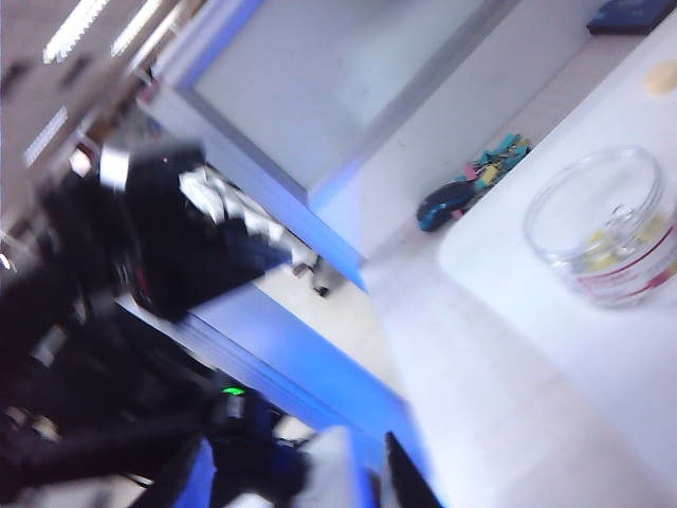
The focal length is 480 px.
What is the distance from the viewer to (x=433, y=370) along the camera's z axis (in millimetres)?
540

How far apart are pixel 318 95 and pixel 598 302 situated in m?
0.521

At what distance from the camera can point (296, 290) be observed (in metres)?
3.107

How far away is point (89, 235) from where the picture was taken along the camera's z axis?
0.366 m

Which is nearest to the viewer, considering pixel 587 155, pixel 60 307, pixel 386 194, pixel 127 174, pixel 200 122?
pixel 127 174

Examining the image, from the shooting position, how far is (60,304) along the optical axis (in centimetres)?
40.4

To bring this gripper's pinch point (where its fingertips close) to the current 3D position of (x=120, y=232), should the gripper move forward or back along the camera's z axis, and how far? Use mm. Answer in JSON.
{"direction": "forward", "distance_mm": 257}

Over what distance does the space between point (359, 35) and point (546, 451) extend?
60.1 cm

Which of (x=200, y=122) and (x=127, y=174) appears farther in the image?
(x=200, y=122)

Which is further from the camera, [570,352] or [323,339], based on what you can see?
[323,339]

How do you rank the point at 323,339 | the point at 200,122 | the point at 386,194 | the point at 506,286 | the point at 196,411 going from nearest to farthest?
the point at 506,286 → the point at 196,411 → the point at 200,122 → the point at 386,194 → the point at 323,339

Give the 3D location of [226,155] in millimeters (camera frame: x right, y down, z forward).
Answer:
(-179, -148, 733)

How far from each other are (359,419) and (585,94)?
0.671m

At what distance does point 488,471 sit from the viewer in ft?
1.345

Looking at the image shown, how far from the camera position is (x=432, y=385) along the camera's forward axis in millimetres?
526

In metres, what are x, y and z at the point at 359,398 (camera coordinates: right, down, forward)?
(0.028, 0.286, 0.944)

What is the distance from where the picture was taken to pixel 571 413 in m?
0.387

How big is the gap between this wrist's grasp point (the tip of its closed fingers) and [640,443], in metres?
0.270

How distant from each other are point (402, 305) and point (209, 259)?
37.7 cm

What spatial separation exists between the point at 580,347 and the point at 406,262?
0.396 m

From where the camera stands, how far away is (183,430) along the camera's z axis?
0.500 meters

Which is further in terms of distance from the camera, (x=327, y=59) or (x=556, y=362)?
(x=327, y=59)

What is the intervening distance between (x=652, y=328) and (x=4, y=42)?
3.936m

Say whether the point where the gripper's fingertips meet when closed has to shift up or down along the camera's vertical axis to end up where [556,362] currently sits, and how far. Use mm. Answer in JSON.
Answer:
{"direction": "down", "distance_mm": 45}

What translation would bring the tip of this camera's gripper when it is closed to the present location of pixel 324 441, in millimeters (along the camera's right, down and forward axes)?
(-16, 192, 487)

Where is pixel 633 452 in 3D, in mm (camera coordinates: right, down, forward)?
(169, 117, 283)

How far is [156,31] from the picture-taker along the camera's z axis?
322.7 cm
